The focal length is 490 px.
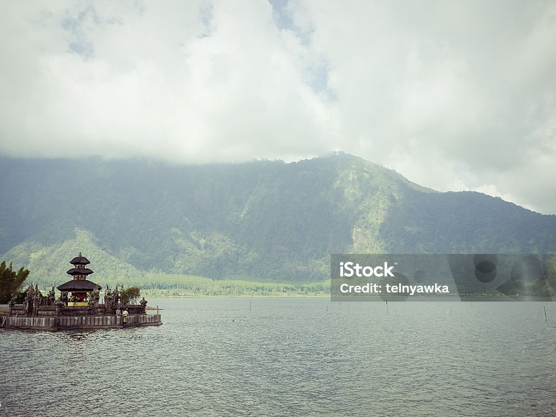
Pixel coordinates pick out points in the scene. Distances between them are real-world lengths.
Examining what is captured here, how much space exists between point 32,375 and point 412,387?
42.0 m

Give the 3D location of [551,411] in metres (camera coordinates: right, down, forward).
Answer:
(22.81, 16.98, 41.20)

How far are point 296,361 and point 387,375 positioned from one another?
597 inches

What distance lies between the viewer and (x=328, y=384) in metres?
52.0

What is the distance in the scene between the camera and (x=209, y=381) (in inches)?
2117

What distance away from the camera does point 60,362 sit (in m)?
65.1

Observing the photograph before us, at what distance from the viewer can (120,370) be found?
195 ft

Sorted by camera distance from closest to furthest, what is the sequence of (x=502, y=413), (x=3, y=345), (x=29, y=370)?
1. (x=502, y=413)
2. (x=29, y=370)
3. (x=3, y=345)

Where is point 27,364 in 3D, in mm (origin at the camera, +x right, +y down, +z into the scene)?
(-32048, 20036, 62082)

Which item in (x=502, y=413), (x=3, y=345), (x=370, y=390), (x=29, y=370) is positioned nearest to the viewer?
(x=502, y=413)

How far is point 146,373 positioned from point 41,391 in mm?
12888

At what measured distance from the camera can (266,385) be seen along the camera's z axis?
51.8m

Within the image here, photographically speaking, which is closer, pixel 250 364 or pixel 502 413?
pixel 502 413

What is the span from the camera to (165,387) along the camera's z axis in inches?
1969

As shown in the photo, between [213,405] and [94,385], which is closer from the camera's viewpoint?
[213,405]

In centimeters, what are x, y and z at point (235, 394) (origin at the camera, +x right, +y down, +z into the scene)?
(-411, 1811, 4762)

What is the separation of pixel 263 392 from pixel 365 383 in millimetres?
11715

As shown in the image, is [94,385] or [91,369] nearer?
[94,385]

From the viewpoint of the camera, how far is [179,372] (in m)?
59.3

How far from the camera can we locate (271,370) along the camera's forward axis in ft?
201

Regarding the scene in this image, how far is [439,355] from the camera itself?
75799 mm

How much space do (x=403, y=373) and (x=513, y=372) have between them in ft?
45.0

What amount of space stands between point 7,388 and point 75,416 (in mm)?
14149
